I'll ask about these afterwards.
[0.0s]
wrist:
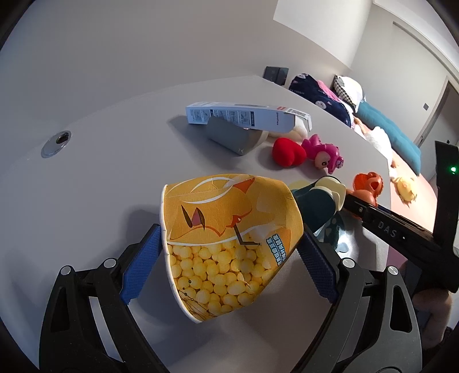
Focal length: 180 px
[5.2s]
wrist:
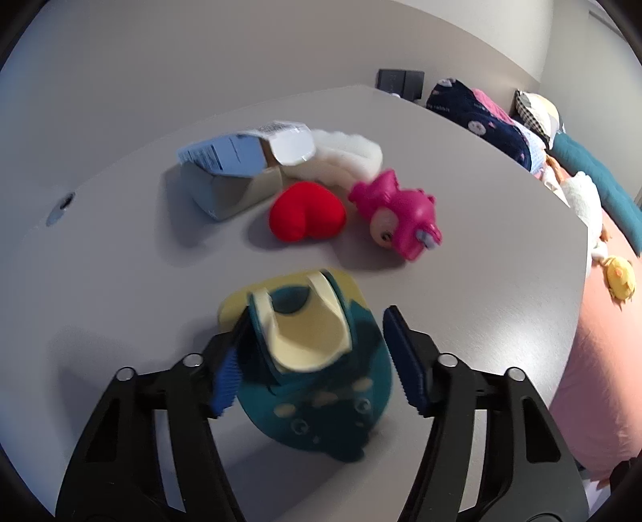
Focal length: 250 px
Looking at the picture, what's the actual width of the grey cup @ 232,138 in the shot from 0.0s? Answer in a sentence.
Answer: The grey cup @ 232,138 in the shot from 0.0s has a width of 1.2in.
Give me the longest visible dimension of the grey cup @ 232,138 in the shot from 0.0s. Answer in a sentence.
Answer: The actual length of the grey cup @ 232,138 in the shot from 0.0s is close to 2.7in.
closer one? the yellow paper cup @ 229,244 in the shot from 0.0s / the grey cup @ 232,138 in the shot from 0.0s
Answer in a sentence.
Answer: From the camera's viewpoint, the closer of the yellow paper cup @ 229,244 in the shot from 0.0s and the grey cup @ 232,138 in the shot from 0.0s is the yellow paper cup.
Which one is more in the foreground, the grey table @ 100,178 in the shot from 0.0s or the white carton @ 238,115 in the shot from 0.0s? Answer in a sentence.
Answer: Between the grey table @ 100,178 in the shot from 0.0s and the white carton @ 238,115 in the shot from 0.0s, the one that comes first in depth is the grey table.
